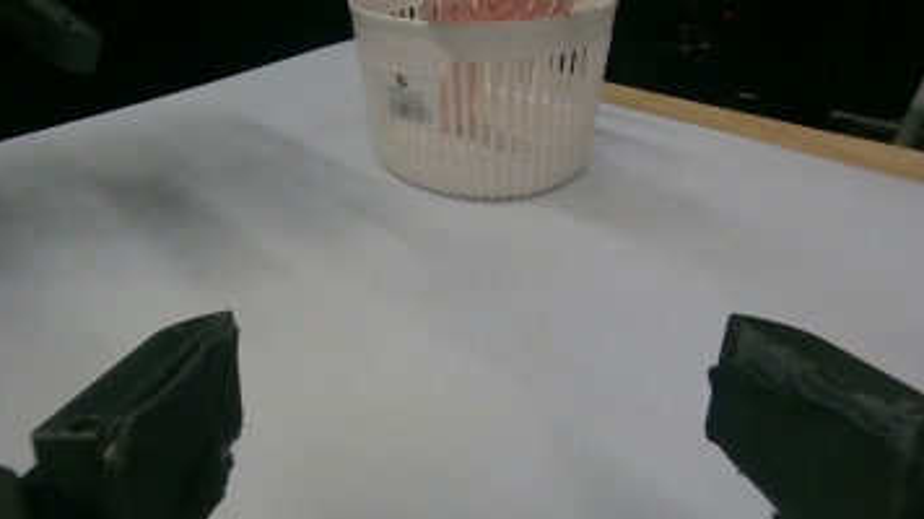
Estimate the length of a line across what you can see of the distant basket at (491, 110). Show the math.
Physical size ≈ 13.6 cm
Edges: (367, 99), (598, 99)
Size in pixels = 598 − 367 = 231 px
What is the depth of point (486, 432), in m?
0.21
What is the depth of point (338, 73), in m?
0.56
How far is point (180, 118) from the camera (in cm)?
49.2
